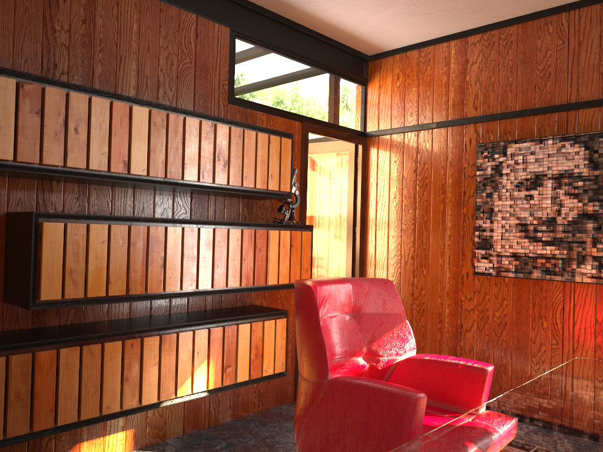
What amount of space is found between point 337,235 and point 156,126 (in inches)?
83.1

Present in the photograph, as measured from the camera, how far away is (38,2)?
2.35m

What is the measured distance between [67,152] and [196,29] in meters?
1.22

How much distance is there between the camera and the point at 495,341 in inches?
134

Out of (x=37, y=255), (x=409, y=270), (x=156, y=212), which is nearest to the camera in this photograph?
(x=37, y=255)

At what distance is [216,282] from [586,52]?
8.27 ft

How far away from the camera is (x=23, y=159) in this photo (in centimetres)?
201

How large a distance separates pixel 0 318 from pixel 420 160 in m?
2.81

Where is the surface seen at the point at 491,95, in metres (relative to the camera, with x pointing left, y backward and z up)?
(-1.26, -3.46, 0.87)

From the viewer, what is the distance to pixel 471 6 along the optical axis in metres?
3.21

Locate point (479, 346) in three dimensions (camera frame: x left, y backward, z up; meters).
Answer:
(-1.18, -3.47, -0.80)

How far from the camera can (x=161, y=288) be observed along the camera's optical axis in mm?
2457

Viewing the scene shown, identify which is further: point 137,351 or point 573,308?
point 573,308

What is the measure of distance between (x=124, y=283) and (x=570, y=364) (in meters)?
1.93

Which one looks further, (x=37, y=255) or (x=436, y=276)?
(x=436, y=276)

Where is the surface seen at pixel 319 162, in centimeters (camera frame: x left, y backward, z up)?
(-15, -434, 53)

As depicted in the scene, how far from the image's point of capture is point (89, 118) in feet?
7.31

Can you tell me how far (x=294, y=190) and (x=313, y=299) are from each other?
1.42 m

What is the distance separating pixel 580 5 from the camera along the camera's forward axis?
309 centimetres

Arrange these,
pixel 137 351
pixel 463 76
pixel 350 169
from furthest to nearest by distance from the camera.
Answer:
pixel 350 169
pixel 463 76
pixel 137 351

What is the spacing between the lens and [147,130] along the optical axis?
94.4 inches

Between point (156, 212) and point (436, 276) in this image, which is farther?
point (436, 276)

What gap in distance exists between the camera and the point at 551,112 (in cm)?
319
